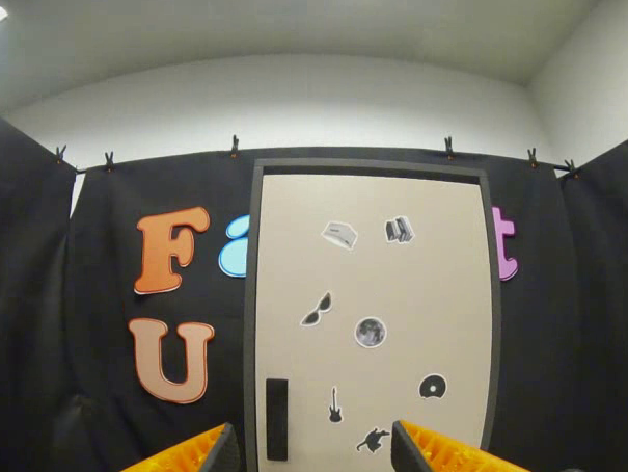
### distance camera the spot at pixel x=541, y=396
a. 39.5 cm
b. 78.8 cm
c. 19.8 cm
b.

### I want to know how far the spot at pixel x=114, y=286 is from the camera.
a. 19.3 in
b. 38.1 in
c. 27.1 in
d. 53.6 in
b.

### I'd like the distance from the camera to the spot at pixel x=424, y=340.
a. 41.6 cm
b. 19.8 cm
a.

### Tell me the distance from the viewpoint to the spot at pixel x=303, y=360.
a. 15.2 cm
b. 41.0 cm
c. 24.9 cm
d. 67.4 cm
b.

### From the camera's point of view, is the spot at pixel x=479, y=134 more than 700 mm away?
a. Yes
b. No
a.

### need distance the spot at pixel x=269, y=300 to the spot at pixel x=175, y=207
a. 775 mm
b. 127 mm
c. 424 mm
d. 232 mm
a.

